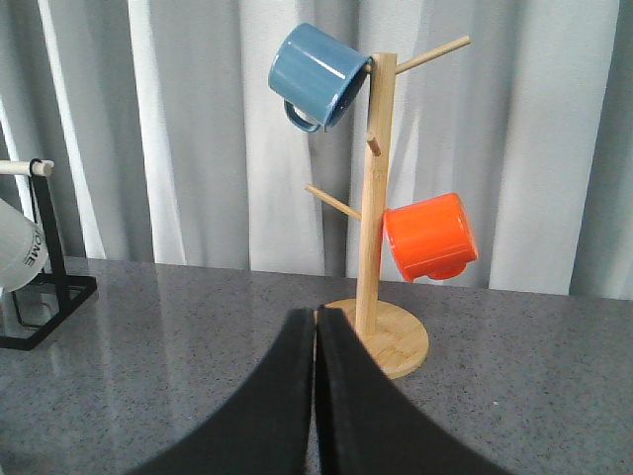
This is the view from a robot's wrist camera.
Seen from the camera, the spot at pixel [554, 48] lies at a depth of 50.2 centimeters.
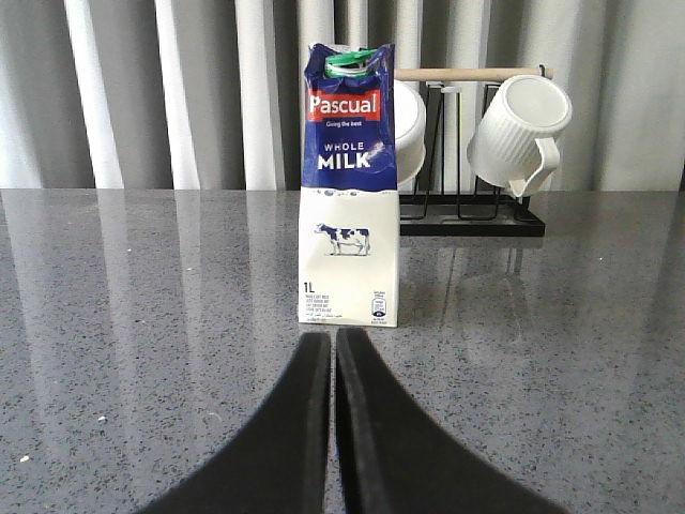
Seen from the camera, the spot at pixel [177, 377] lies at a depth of 34.2 centimeters.
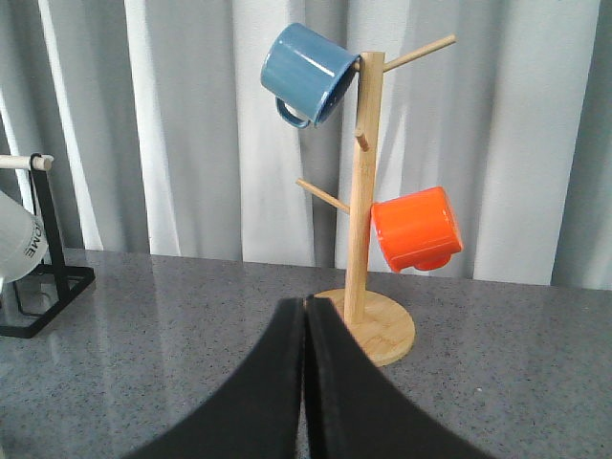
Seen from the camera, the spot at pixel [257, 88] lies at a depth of 58.4 centimeters.
